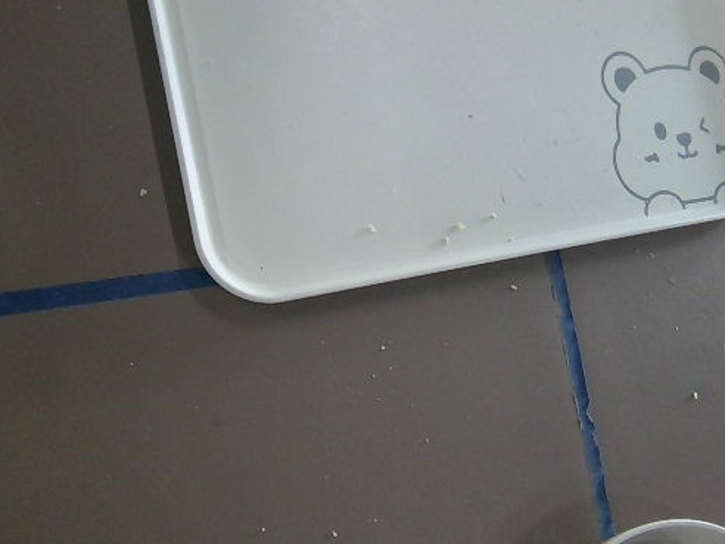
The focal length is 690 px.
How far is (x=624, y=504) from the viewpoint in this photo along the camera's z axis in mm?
381

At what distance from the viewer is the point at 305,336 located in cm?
33.0

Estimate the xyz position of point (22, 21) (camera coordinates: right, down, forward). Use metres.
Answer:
(-0.152, -0.112, 0.305)

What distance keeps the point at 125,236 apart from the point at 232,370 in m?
0.078

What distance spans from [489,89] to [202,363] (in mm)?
218

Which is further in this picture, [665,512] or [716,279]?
[716,279]

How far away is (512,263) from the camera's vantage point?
0.378 meters

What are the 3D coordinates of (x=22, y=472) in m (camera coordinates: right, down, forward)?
(-0.141, 0.083, 0.278)

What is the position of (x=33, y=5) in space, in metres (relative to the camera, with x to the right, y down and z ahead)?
(-0.149, -0.120, 0.308)

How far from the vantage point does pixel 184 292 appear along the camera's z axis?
0.313 metres

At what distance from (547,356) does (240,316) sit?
0.558ft

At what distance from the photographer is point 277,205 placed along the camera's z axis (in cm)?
33.5

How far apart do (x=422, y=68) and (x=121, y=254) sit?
18.7 cm

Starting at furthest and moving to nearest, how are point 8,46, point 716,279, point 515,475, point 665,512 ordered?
point 716,279, point 665,512, point 515,475, point 8,46

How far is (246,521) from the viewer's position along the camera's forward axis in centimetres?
30.8

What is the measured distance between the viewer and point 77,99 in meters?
0.308

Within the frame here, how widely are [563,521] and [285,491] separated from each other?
0.508ft

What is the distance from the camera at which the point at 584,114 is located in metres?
0.410

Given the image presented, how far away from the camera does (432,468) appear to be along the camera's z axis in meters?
0.344

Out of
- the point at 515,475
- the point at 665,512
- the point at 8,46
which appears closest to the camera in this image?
the point at 8,46

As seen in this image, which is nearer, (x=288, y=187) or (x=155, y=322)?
(x=155, y=322)

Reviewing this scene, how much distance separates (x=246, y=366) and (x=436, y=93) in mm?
179

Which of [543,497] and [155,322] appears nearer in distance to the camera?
[155,322]
